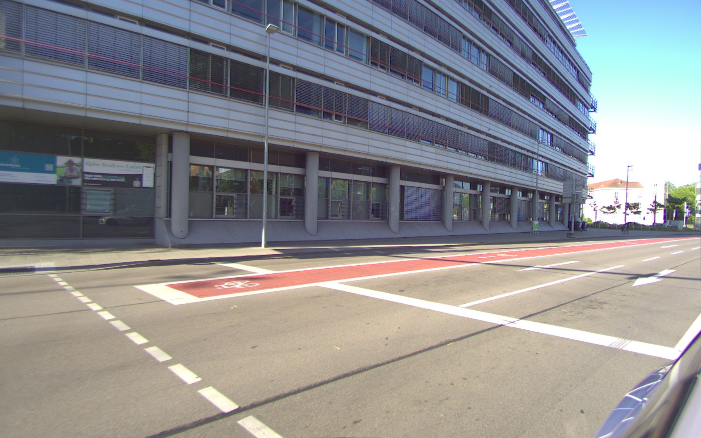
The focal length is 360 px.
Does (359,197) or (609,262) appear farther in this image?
(359,197)

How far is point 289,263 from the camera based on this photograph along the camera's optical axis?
11170 millimetres

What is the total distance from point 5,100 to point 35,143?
237 centimetres

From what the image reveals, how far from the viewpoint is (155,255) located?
11593 millimetres

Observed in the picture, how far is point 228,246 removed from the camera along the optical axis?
47.3 feet

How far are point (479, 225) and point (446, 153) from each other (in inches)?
317

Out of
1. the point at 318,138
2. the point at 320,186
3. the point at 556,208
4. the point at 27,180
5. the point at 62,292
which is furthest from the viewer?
the point at 556,208

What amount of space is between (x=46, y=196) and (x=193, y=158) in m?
5.09

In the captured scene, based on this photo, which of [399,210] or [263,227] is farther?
[399,210]

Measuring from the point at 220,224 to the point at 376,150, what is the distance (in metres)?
8.87

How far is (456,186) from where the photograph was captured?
1061 inches

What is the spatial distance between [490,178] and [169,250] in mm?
23918

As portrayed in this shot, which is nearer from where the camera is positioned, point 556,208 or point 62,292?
point 62,292

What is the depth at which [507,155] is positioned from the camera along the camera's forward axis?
101 feet

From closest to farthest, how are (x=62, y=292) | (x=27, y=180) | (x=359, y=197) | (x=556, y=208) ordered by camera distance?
(x=62, y=292) → (x=27, y=180) → (x=359, y=197) → (x=556, y=208)

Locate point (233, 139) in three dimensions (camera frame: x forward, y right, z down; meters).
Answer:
(15.52, -4.83, -3.08)

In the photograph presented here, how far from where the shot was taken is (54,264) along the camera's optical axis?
9837mm

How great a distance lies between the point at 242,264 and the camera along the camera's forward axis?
423 inches

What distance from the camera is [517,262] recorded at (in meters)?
12.4

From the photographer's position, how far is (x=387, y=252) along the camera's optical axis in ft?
50.5

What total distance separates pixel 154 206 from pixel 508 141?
89.3 ft

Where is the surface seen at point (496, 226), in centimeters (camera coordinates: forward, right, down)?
(3090, 1284, 99)

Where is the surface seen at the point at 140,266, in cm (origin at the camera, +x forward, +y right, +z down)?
(1017, -578, 140)
